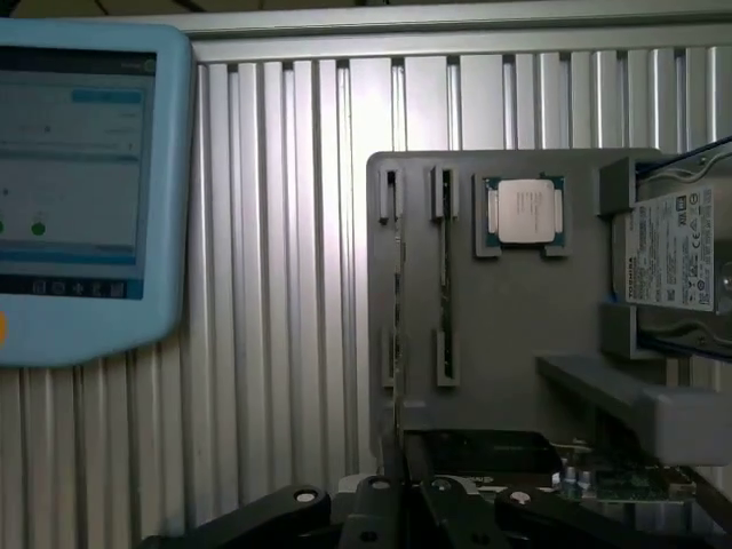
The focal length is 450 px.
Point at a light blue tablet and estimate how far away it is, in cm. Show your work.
Position in the image: (95, 94)
Edge pixels: (96, 23), (96, 356)
Apparent span = 356 - 23 = 333 px
Actual span ≈ 21.9 cm
Distance = focal length × actual span / apparent span = 450 × 21.9 / 333 = 29.6 cm
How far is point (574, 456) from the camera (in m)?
0.263
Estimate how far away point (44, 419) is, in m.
0.329
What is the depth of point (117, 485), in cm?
32.8
